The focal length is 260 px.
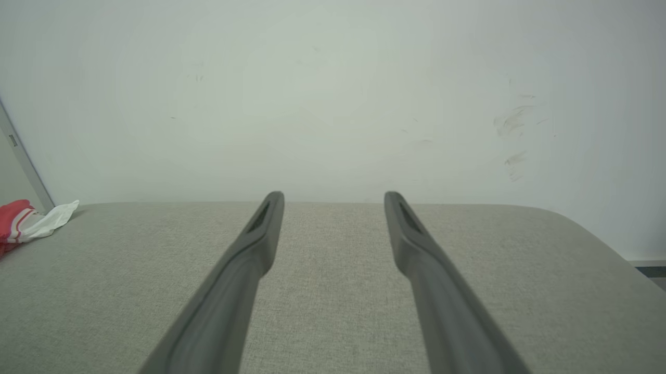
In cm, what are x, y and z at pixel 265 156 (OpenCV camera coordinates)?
(-17.4, -7.4, 67.6)

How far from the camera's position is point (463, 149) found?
60.0 centimetres

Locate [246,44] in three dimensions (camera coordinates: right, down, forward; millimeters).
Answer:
(-192, -319, 576)

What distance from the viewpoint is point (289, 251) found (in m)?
0.35

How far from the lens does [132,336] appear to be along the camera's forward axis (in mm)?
243

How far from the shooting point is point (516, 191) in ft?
2.04

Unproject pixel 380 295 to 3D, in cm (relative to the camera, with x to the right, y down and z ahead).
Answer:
(5.3, 12.1, 27.2)

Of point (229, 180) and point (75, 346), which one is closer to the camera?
point (75, 346)

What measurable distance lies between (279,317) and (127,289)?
0.661 ft

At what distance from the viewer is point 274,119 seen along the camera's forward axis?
63.5 cm

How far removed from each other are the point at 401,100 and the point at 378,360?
1.683 feet

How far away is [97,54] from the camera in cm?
63.2

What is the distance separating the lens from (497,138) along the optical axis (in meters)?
0.58

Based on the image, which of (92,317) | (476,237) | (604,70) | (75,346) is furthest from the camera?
(604,70)

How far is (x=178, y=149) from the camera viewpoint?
0.70m

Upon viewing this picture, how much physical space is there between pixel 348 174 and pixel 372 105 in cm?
18.2

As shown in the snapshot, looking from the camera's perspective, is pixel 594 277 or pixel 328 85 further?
pixel 328 85

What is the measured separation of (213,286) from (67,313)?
0.36 meters

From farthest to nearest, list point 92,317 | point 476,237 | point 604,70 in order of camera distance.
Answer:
point 604,70, point 476,237, point 92,317

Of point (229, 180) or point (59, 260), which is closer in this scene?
point (59, 260)

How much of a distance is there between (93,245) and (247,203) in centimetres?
25.5

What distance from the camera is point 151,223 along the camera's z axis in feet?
1.49

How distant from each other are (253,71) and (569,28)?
0.67m
